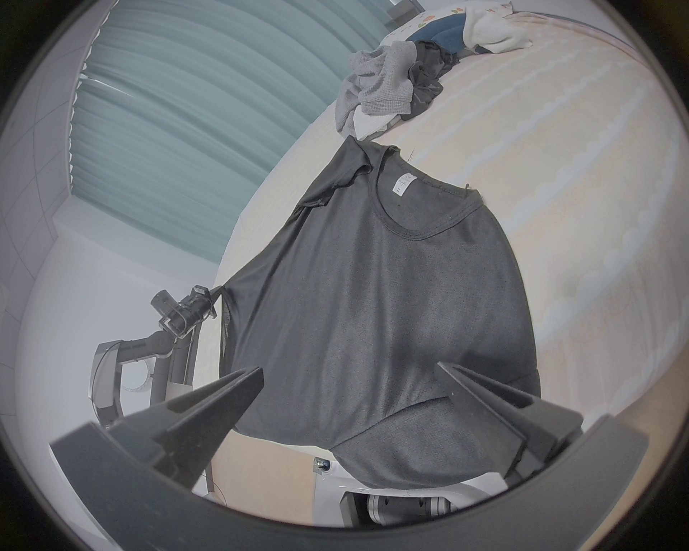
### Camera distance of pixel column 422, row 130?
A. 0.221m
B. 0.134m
A

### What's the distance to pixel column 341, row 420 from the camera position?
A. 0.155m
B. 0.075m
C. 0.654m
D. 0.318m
A

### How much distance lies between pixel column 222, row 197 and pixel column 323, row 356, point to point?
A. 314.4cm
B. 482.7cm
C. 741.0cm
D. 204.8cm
D

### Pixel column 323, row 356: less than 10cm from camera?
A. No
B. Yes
A

